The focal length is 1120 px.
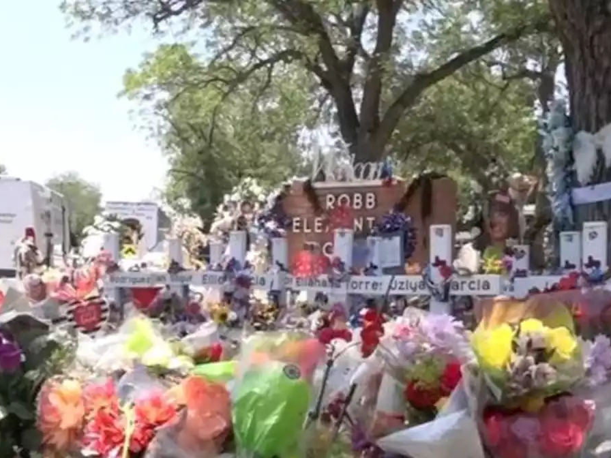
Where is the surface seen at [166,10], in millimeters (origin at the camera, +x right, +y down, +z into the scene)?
(-1983, -3123, 16059)

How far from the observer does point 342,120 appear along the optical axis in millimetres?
18590

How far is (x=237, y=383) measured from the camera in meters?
2.88

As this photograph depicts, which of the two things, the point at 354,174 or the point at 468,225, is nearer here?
the point at 354,174

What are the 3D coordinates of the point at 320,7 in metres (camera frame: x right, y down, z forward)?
(0.23, -3.36, 17.06)

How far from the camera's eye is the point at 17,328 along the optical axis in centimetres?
323

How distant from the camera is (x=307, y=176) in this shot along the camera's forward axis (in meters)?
9.23

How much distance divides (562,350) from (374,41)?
1647 cm

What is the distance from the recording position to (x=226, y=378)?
3.05 metres

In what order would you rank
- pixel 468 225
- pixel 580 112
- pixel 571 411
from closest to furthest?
pixel 571 411
pixel 580 112
pixel 468 225

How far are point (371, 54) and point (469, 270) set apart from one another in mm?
11799

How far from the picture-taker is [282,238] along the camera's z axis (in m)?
7.78

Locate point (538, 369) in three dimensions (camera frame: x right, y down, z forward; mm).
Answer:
(512, 310, 2466)

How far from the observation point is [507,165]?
25.3 meters

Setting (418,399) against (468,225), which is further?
(468,225)

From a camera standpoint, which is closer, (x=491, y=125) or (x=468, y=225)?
(x=468, y=225)

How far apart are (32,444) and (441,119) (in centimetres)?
2092

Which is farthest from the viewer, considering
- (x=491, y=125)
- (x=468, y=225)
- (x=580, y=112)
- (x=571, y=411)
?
(x=491, y=125)

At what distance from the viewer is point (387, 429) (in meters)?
2.76

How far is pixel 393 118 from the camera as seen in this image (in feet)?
59.3

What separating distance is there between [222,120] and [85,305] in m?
26.1

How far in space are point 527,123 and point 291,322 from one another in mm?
18376

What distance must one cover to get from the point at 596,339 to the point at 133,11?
1504 centimetres
